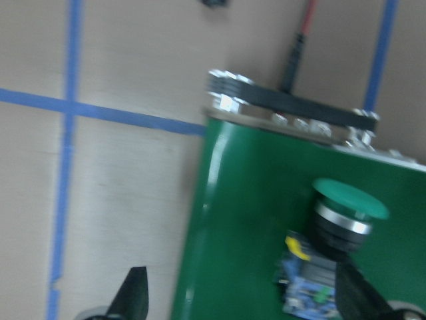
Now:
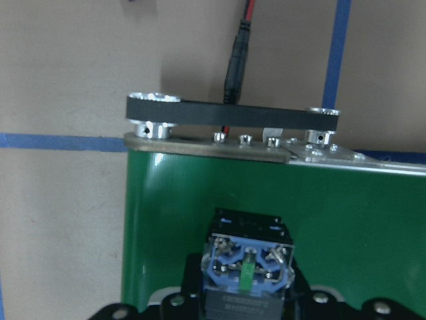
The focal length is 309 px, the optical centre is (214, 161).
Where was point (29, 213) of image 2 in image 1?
[100, 178]
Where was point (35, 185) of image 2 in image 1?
[109, 153]
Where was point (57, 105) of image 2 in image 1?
[139, 89]
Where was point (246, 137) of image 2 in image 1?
[300, 121]
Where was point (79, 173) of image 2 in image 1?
[147, 147]
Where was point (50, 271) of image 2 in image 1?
[108, 232]
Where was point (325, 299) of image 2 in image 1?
on the gripper
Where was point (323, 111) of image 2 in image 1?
[364, 112]
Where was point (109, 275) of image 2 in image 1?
[157, 243]
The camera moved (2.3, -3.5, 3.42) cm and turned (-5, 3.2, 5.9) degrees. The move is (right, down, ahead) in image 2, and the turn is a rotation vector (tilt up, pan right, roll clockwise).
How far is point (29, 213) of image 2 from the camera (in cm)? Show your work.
In image 1: (100, 178)
Lens distortion: small
Without the rotation = (100, 178) rotated by (5, -3.2, -5.9) degrees = (81, 164)
Parallax in x = 81 - 29 = 52 px
Pixels from centre = 81 - 214 = -133 px
Depth = (focal length · move right - pixels from centre · move ahead) / parallax = (309 · 2.3 - (-133) · 3.42) / 52 = (710.7 - (-454.86)) / 52 = 1165.56 / 52 = 22.4 cm
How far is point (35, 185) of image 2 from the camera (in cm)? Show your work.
In image 1: (109, 153)
Lens distortion: small
Without the rotation = (109, 153) rotated by (5, -3.2, -5.9) degrees = (87, 138)
Parallax in x = 87 - 35 = 52 px
Pixels from centre = 87 - 214 = -127 px
Depth = (focal length · move right - pixels from centre · move ahead) / parallax = (309 · 2.3 - (-127) · 3.42) / 52 = (710.7 - (-434.34)) / 52 = 1145.04 / 52 = 22.0 cm
